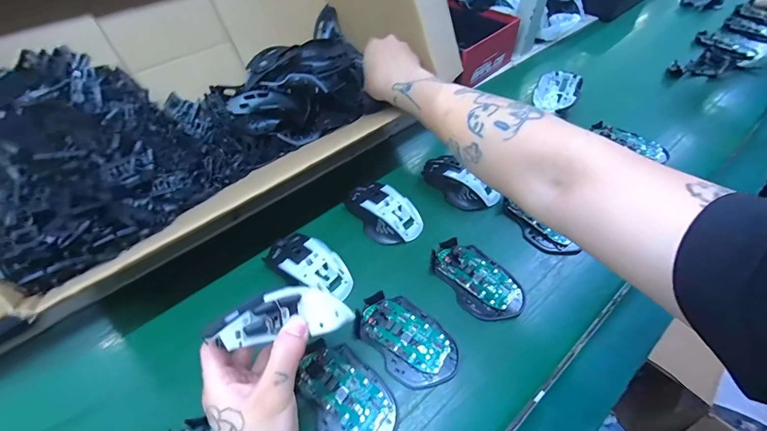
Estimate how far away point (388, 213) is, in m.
0.466
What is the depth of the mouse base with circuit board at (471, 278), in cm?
42.9
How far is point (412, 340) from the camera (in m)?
0.379
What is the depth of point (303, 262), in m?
0.411
